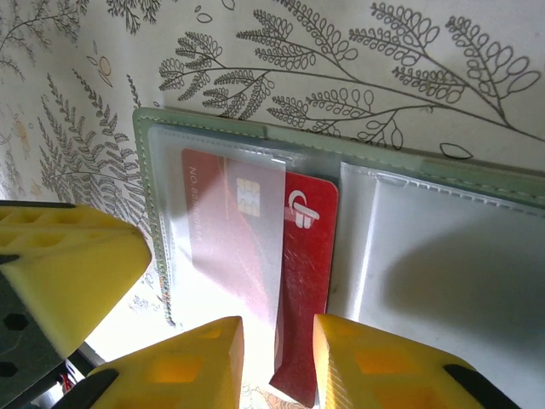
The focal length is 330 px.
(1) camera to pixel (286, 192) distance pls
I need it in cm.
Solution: roughly 9.0 cm
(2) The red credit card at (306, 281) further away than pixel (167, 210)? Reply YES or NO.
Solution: NO
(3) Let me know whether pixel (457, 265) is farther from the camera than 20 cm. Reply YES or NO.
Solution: NO
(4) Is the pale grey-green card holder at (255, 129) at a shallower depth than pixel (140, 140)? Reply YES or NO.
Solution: YES
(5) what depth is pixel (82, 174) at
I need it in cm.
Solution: roughly 18.3 cm
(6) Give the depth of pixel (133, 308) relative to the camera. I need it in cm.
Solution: roughly 20.7 cm
